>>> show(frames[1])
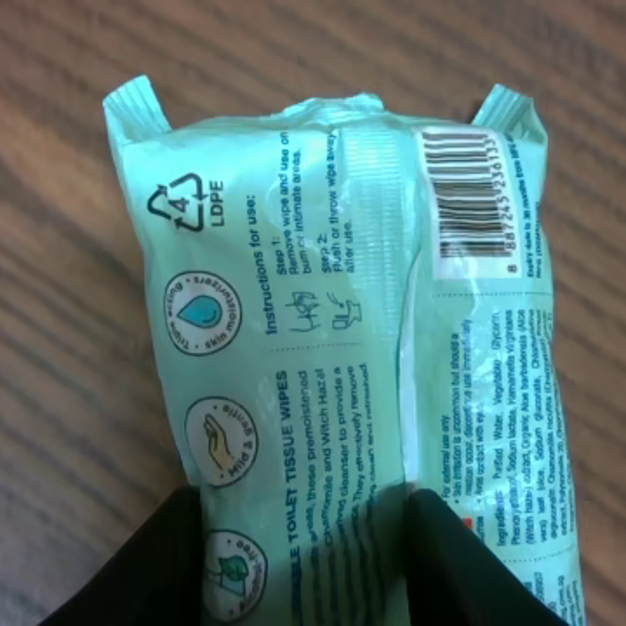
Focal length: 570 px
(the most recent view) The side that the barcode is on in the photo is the right.
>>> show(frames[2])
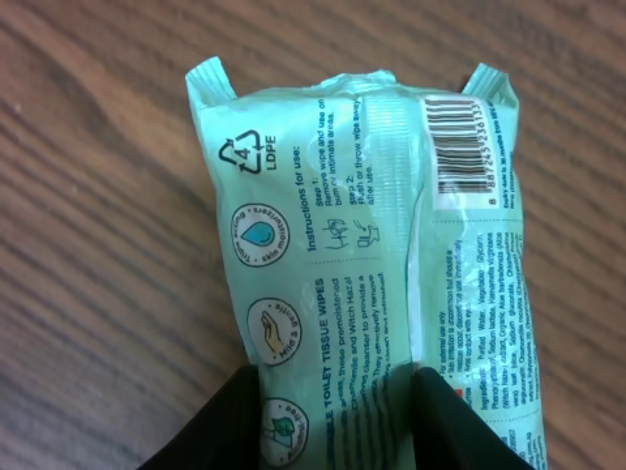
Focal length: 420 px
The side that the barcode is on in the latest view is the right.
